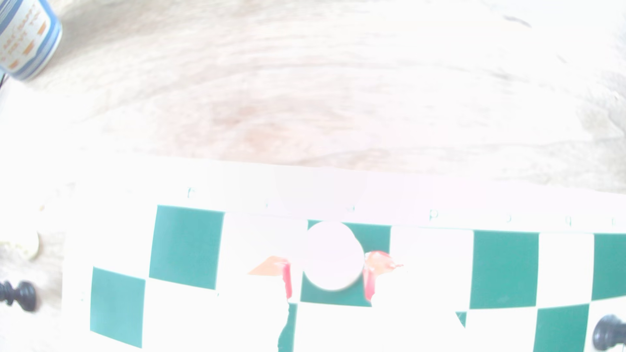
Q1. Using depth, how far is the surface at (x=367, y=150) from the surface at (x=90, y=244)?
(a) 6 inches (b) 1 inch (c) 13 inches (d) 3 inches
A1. a

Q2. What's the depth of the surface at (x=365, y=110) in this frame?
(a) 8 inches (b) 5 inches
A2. a

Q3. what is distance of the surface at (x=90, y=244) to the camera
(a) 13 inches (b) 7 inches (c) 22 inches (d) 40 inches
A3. b

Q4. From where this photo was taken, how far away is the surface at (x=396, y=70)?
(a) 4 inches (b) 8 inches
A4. b

